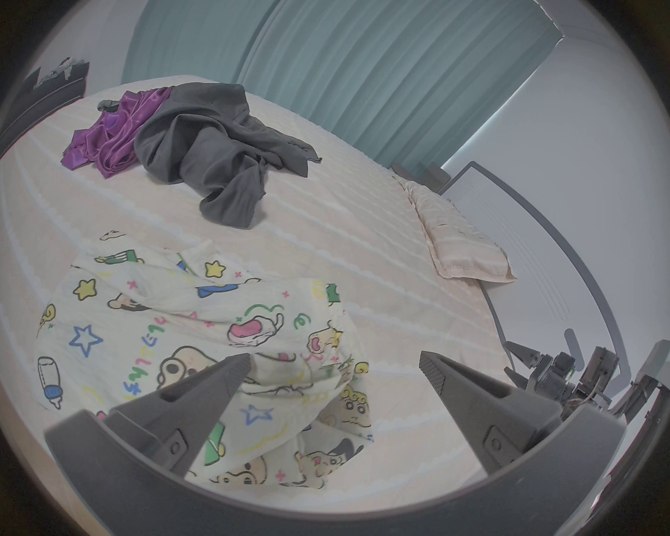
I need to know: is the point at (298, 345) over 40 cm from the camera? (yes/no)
No.

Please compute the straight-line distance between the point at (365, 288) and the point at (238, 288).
It comes to 20.3 cm.

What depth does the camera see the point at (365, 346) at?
The camera is 22.9 cm from the point at (365, 346).

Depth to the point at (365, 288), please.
Maybe 29.4 cm.

